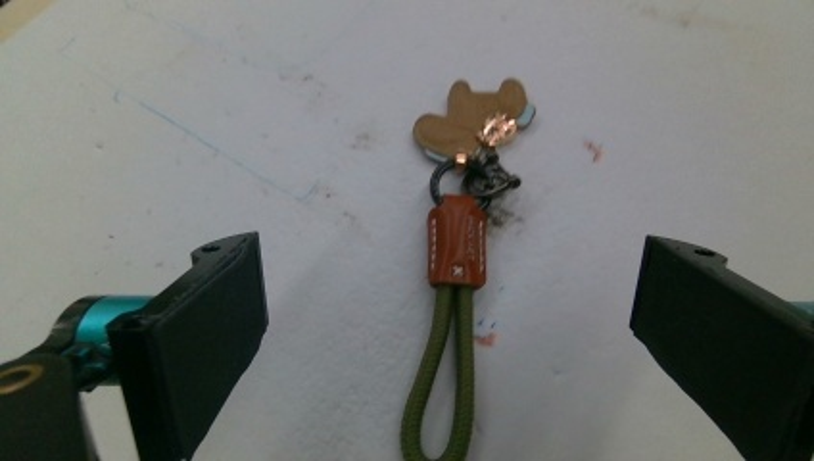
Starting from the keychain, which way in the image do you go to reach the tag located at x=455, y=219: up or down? down
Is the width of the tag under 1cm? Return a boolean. false
